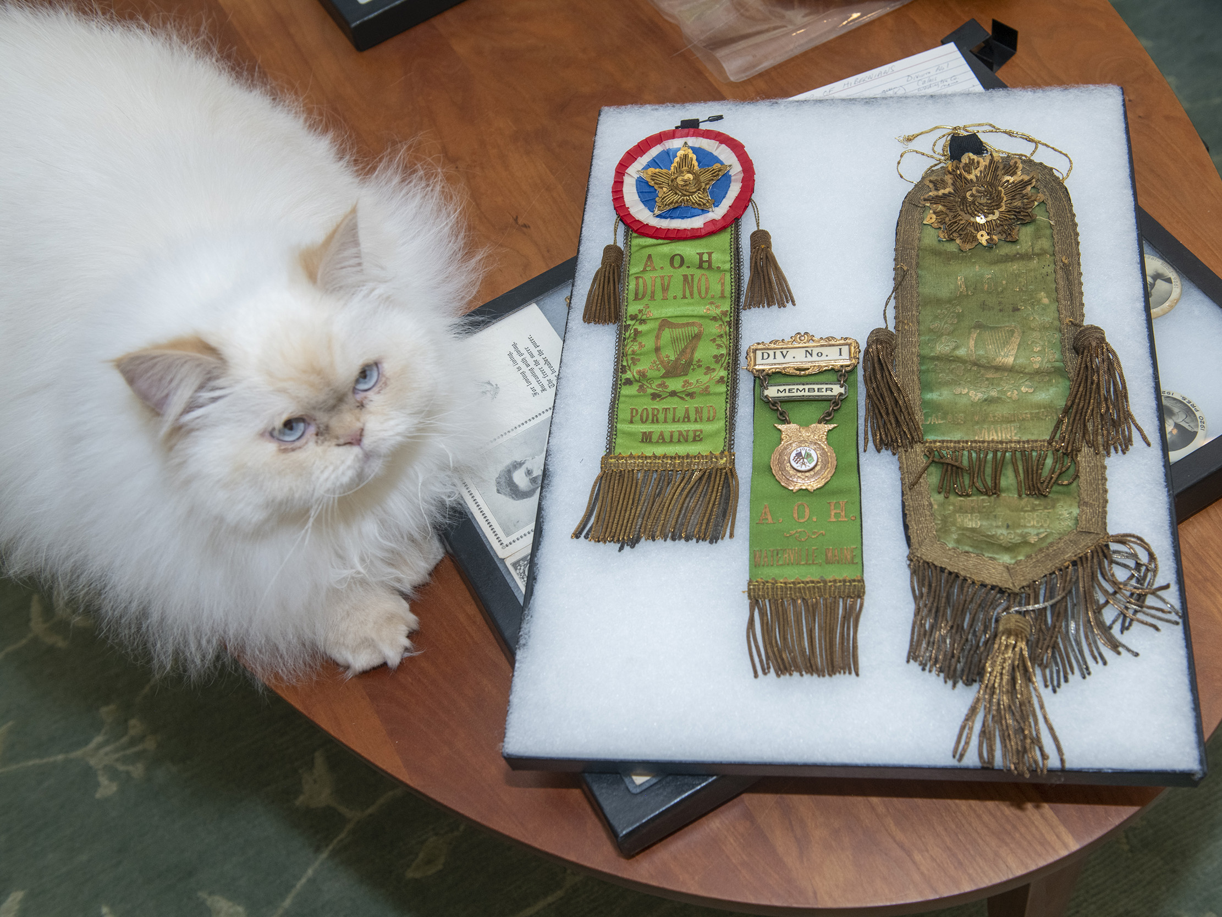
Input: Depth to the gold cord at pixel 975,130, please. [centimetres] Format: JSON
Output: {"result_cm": 67.1}
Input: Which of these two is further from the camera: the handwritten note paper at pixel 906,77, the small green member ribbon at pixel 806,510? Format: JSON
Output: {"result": "handwritten note paper"}
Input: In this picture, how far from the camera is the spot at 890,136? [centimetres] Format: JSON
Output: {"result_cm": 67.5}
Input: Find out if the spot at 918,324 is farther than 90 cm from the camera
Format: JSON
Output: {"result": false}
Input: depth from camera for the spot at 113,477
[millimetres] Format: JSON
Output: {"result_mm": 531}
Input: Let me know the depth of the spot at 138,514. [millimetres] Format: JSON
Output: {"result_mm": 540}
